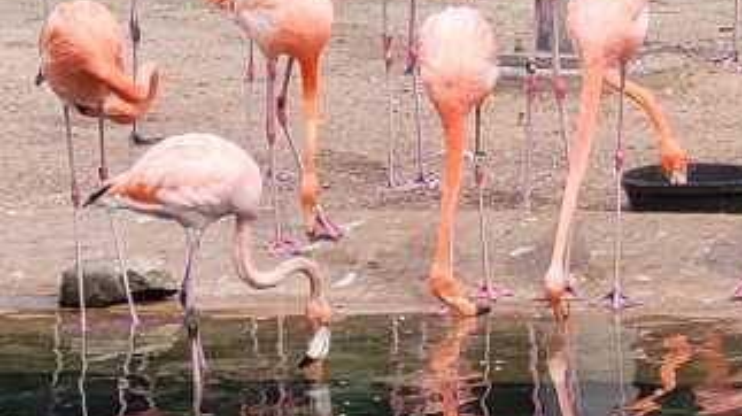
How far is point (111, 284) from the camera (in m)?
14.203
